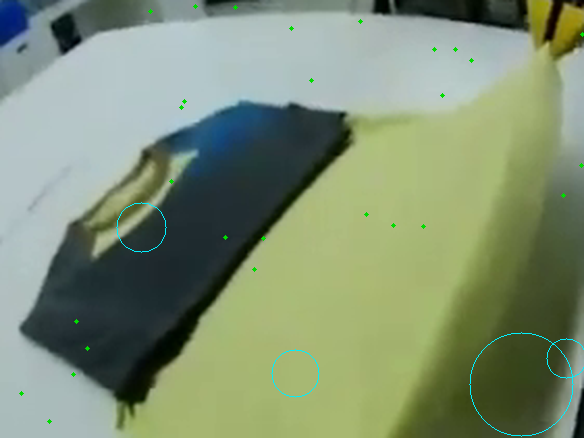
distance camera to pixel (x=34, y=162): 22.2 inches
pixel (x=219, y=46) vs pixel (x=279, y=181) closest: pixel (x=279, y=181)
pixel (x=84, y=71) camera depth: 32.5 inches
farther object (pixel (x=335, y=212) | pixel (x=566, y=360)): pixel (x=335, y=212)
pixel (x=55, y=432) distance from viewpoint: 9.8 inches
